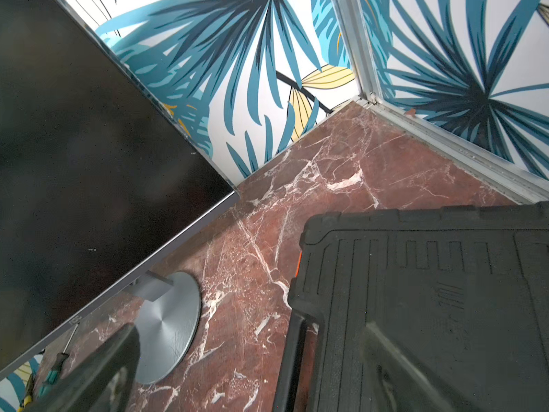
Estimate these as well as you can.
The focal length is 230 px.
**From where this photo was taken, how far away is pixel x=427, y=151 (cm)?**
About 39.4 cm from the camera.

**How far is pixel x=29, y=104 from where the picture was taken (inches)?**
Somewhere near 6.2 in.

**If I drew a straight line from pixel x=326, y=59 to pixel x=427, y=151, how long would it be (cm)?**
Just about 28.7 cm.

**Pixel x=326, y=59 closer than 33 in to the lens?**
Yes

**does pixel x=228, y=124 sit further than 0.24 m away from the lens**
Yes

